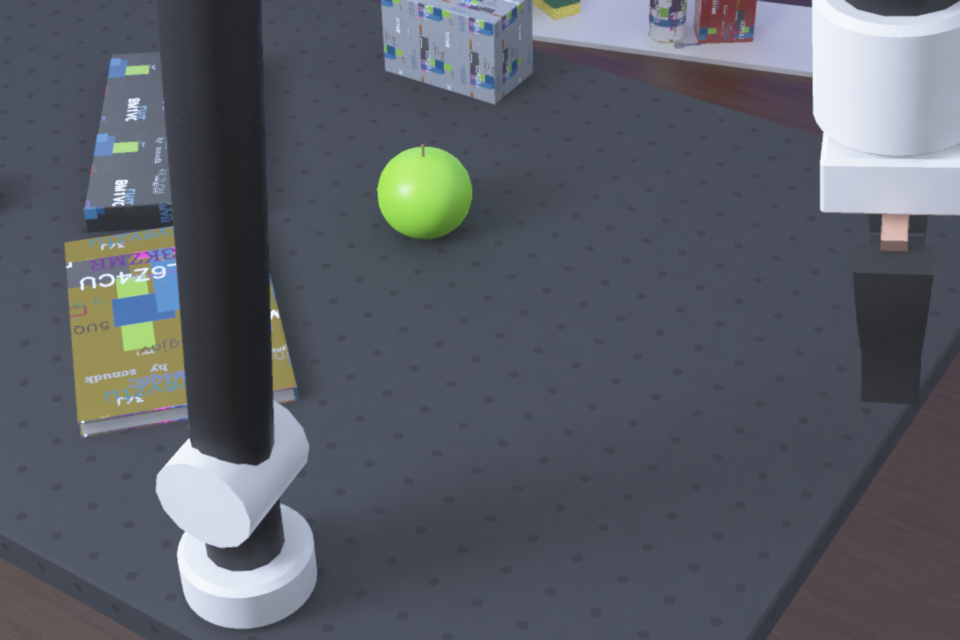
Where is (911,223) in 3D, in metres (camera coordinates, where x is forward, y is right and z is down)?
(0.705, 0.186, -0.042)

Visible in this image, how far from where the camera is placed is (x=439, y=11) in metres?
1.441

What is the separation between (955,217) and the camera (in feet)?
4.314

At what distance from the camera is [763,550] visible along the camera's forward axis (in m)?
1.031

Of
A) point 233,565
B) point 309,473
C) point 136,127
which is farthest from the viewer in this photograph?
point 136,127

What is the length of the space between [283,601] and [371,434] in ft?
0.572

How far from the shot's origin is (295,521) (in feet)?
3.312

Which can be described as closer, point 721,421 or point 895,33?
point 895,33

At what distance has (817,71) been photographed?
0.613 metres

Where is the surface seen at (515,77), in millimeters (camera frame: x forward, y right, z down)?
(1482, 32, -220)

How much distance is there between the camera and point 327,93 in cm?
148.7

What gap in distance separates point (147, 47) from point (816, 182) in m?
0.648

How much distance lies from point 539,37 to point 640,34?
0.183 m

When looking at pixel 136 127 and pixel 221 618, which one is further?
pixel 136 127

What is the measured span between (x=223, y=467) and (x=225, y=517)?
1.27 inches

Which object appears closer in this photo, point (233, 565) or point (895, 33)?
point (895, 33)

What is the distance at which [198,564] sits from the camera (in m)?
0.982

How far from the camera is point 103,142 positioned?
138.2 centimetres

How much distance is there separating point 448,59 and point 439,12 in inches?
1.79

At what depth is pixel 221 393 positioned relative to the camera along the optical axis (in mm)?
887

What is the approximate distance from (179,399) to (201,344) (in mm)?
278

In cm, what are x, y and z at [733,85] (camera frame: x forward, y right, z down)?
(283.8, 44.0, -40.7)

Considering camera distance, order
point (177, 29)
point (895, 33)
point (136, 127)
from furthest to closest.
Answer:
point (136, 127) → point (177, 29) → point (895, 33)
